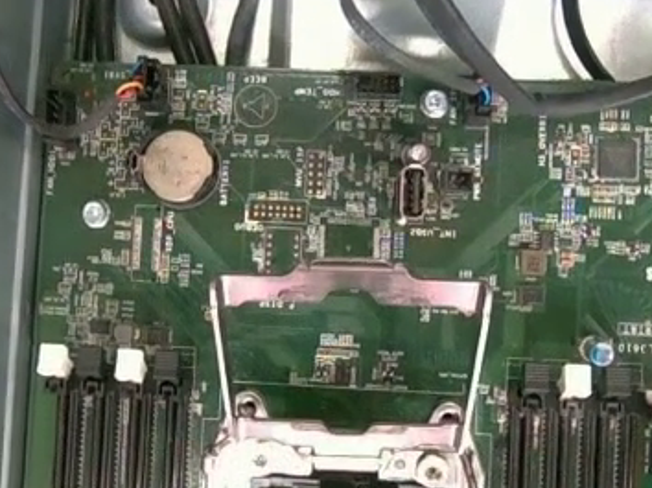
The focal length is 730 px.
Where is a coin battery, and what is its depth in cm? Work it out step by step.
Location: (175, 166)
Opposite edges: (150, 138), (206, 194)
Apparent span = √((206 - 150)² + (194 - 138)²) = 79 px
Actual span ≈ 2.2 cm
Depth = focal length · actual span / apparent span = 730 · 2.2 / 79 = 20.3 cm
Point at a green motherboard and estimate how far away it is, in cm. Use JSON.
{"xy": [616, 256], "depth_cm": 20.2}
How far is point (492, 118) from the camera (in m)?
0.206
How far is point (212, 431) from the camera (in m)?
0.203
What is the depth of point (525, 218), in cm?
20.4
